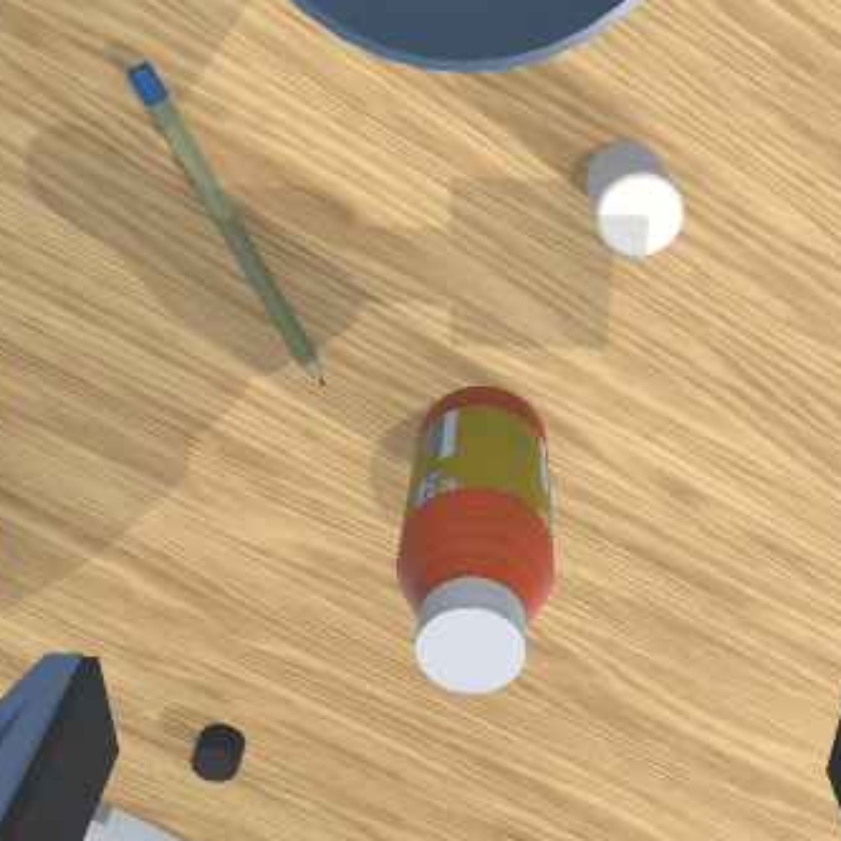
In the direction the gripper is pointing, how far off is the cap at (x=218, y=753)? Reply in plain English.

The approach-axis offset between the TCP and the cap at (x=218, y=753) is 0.21 m.

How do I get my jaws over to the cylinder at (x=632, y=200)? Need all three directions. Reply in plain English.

Along the gripper's own axes, the cylinder at (x=632, y=200) is offset from the fingertips by 0.04 m right, 0.00 m up and 0.19 m forward.

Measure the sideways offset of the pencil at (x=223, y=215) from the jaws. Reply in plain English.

Lining my fingers up with the pencil at (x=223, y=215) takes a sideways move of 0.09 m left.

